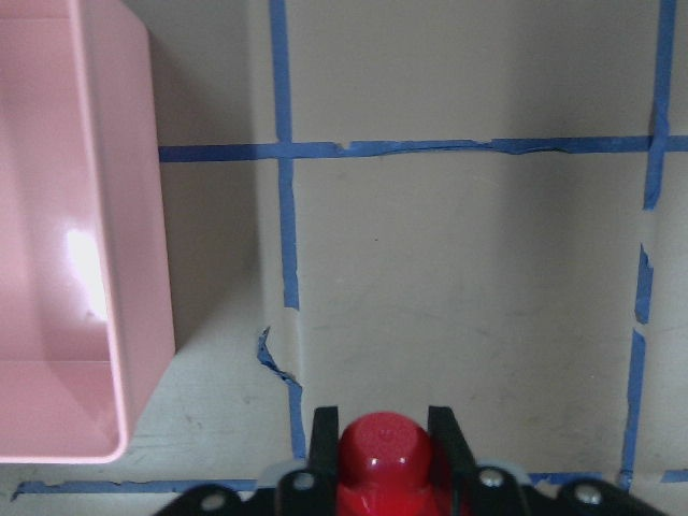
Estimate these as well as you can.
Q1. what's the real distance the spot at pixel [128, 386] to the spot at pixel [367, 66]
A1. 8.8 in

Q2. Find the depth of the spot at pixel [128, 386].
A2. 9.8 in

Q3. how far away is the spot at pixel [68, 200] from the camera in this shot
A3. 12.6 in

Q4. I need to know which of the spot at pixel [367, 66] and the spot at pixel [284, 430] is farther from the camera.
A4. the spot at pixel [284, 430]

Q5. what depth is the spot at pixel [319, 215] at
A5. 12.7 in

